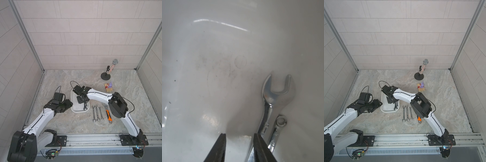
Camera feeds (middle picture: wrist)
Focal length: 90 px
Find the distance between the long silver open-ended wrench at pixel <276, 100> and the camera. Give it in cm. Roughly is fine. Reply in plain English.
From the lens, the long silver open-ended wrench at pixel <276, 100> is about 10 cm away.
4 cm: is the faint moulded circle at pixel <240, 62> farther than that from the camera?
yep
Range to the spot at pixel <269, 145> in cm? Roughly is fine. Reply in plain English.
The range from the camera to the spot at pixel <269, 145> is 10 cm.
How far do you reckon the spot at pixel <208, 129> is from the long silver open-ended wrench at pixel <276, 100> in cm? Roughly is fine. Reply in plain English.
The distance separating the spot at pixel <208, 129> and the long silver open-ended wrench at pixel <276, 100> is roughly 8 cm.
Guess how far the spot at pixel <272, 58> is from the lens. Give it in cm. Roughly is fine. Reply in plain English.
By my estimate, the spot at pixel <272, 58> is 9 cm from the camera.
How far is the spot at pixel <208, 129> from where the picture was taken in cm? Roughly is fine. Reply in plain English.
In this image, the depth of the spot at pixel <208, 129> is roughly 10 cm.
